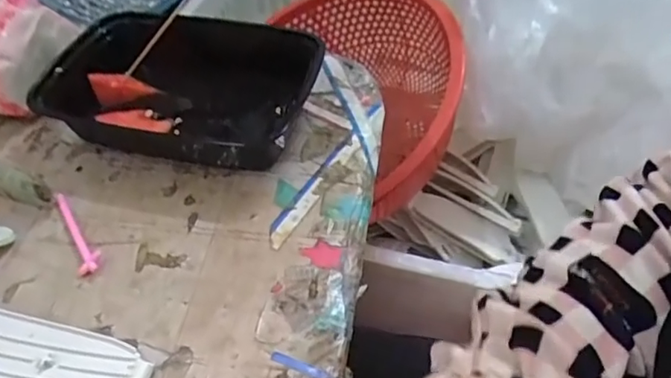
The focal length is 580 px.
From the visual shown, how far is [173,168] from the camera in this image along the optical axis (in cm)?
47.0

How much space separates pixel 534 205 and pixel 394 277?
0.234 m

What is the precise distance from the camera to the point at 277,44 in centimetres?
51.5

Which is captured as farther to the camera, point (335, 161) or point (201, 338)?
point (335, 161)

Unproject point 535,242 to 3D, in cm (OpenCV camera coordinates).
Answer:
(29.5, 7.9, 84.1)

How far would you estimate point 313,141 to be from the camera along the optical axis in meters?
0.479

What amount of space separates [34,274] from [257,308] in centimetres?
16.3

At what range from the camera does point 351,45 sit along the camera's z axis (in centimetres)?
93.0

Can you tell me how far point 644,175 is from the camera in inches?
12.58

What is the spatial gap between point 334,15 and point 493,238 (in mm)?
423

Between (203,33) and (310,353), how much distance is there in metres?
0.323

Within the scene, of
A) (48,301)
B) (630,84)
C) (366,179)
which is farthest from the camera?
(630,84)

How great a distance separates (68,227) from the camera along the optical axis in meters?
0.434

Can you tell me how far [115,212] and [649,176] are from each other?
1.195ft

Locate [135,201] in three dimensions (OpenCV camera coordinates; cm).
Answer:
(-15.3, 0.9, 44.8)

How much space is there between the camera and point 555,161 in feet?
2.552

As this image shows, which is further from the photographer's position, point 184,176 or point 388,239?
point 388,239

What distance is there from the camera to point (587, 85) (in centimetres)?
69.3

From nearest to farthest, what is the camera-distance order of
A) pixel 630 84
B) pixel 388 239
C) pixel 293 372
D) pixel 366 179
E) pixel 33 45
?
pixel 293 372 → pixel 366 179 → pixel 33 45 → pixel 630 84 → pixel 388 239

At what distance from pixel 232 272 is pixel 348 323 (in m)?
0.089

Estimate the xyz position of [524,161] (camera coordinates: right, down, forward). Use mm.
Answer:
(271, -40, 816)

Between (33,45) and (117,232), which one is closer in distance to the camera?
(117,232)

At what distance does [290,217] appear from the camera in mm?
428
